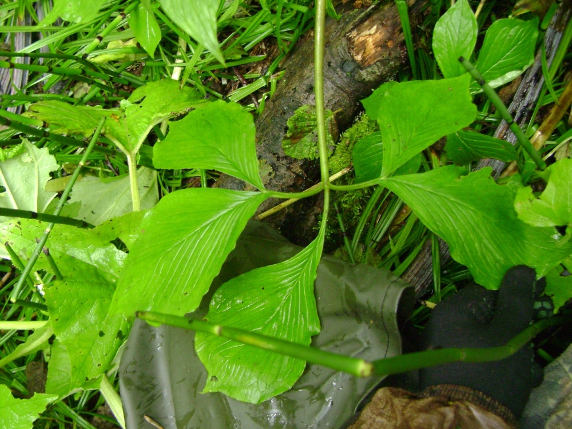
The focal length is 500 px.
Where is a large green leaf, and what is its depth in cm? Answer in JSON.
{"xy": [122, 118], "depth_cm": 56.1}
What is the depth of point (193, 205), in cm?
45.0
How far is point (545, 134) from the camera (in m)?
0.530
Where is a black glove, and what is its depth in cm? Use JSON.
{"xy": [486, 330], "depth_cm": 49.5}
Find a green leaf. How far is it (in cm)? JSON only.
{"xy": [261, 315], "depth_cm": 46.6}
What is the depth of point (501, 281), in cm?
45.6
